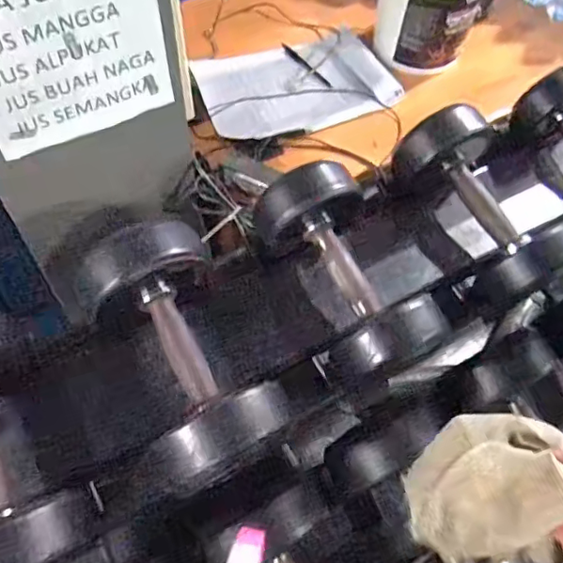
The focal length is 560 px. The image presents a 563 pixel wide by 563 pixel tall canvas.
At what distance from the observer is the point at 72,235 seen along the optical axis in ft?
2.470

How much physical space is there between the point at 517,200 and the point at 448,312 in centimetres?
23.4

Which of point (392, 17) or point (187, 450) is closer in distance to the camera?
point (187, 450)

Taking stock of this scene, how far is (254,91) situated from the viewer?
1.017m

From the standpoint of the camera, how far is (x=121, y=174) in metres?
0.767

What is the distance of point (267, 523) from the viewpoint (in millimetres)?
735

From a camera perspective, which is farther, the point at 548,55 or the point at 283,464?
the point at 548,55

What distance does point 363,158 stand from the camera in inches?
35.30

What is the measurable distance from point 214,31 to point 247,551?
1.020m

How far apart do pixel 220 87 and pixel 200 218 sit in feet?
1.012

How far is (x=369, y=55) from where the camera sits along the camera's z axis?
40.78 inches

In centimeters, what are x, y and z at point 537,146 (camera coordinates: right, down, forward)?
(37.7, -20.0, 82.2)

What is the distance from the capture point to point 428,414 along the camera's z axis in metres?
0.776

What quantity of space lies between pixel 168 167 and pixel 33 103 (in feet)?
0.753

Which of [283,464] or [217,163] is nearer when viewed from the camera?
[283,464]

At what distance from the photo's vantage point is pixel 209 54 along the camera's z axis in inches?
42.62

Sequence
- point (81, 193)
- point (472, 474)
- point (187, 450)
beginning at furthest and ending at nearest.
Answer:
point (81, 193) → point (187, 450) → point (472, 474)

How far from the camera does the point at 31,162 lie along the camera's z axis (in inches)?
26.41

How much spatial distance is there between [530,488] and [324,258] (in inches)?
14.08

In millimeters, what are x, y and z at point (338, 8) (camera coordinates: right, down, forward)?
(125, -596, 1213)

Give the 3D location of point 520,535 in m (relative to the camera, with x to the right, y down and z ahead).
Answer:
(0.148, 0.157, 0.348)

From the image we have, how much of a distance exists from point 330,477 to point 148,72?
56.5 centimetres

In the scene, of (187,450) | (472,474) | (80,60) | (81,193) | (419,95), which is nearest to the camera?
(472,474)
